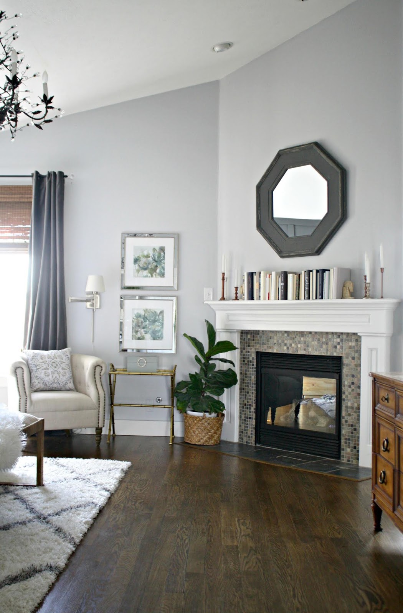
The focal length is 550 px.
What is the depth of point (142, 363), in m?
5.00
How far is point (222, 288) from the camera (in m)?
4.91
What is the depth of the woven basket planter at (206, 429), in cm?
477.3
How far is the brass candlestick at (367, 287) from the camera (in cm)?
408.2
